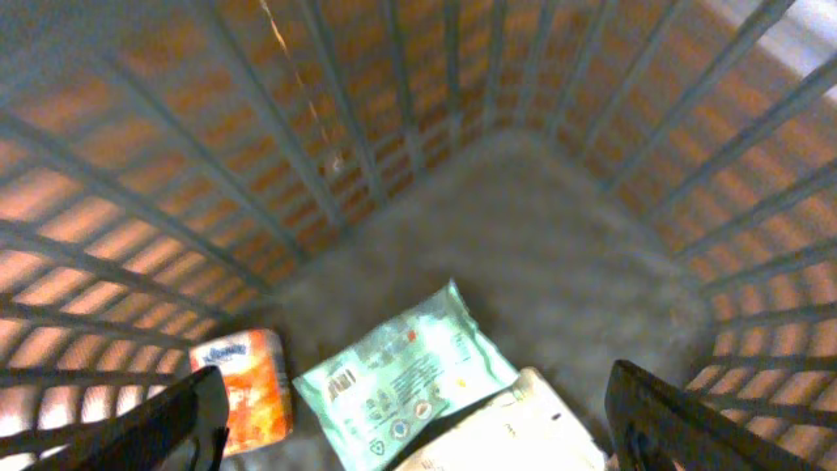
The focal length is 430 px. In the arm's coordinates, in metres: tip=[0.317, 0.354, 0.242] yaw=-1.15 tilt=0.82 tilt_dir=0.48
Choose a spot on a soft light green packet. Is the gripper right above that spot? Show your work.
Soft light green packet: at (425, 365)
Spot straight below the gripper: (435, 392)
Gap right in the picture ≈ -0.006 m
Gap up in the picture ≈ 0.016 m
Picture right, in the arm's axes = (cos(yaw), sin(yaw)) = (cos(-1.15), sin(-1.15)) = (0.408, -0.913)
Picture up, in the arm's axes = (-sin(yaw), cos(yaw)) = (0.913, 0.408)
Move = gap right × picture right + gap up × picture up = -0.006 × (0.408, -0.913) + 0.016 × (0.913, 0.408) = (0.012, 0.012) m
Target = tip + move = (0.317, 0.354) + (0.012, 0.012) = (0.329, 0.366) m
Length of the move = √(0.012² + 0.012²) = 0.017 m
Lined up (within 0.02 m)? 0.017 < 0.02, so yes
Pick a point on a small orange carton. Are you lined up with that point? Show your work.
Small orange carton: at (245, 353)
Spot straight below the gripper: (435, 392)
Gap right in the picture ≈ -0.127 m
Gap up in the picture ≈ 0.024 m
Picture right, in the arm's axes = (cos(yaw), sin(yaw)) = (cos(-1.15), sin(-1.15)) = (0.408, -0.913)
Picture up, in the arm's axes = (-sin(yaw), cos(yaw)) = (0.913, 0.408)
Move = gap right × picture right + gap up × picture up = -0.127 × (0.408, -0.913) + 0.024 × (0.913, 0.408) = (-0.030, 0.126) m
Target = tip + move = (0.317, 0.354) + (-0.030, 0.126) = (0.287, 0.480) m
Length of the move = √((-0.030)² + 0.126²) = 0.130 m
Lined up (within 0.02 m)? 0.130 ≥ 0.02, so no
